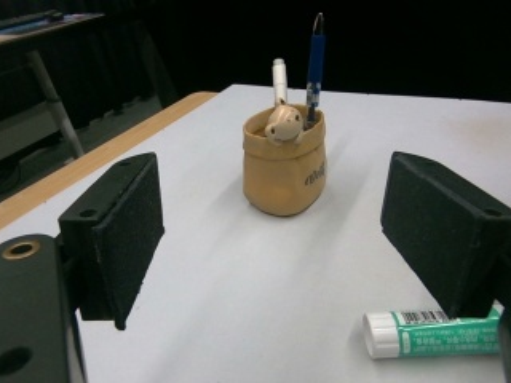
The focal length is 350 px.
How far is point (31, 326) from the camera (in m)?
0.052
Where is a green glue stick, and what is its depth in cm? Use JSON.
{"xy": [404, 334], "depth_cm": 18.9}
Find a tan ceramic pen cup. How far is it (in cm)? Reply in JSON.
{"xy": [285, 168], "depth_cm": 29.2}
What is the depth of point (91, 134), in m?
2.287
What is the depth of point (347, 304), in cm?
23.7
